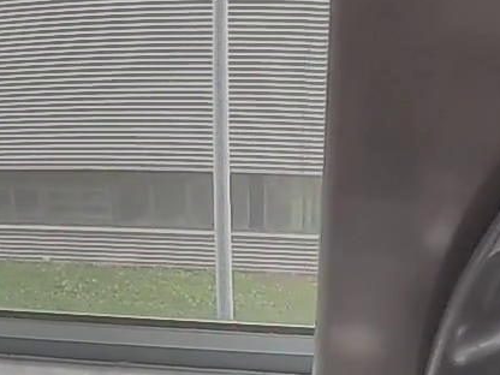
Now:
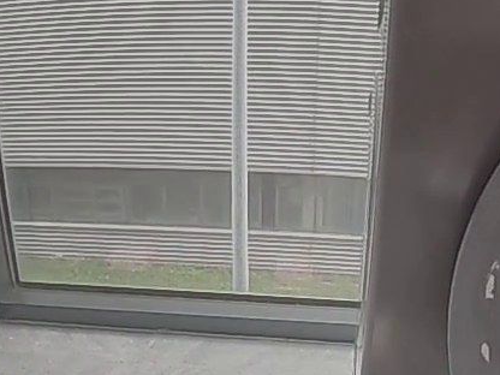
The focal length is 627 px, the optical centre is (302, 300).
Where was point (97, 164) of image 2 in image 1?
[51, 182]
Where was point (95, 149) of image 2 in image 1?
[48, 166]
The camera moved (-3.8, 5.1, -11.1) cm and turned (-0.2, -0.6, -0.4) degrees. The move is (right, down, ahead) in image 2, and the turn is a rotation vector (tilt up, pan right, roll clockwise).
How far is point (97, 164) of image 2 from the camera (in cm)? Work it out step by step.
Same point in image 1: (51, 182)
Lens distortion: too large to triangulate
Depth by eye ≈ 121.8 cm
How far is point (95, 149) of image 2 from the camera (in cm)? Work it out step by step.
Same point in image 1: (48, 166)
Lens distortion: too large to triangulate
Depth by eye ≈ 120.6 cm
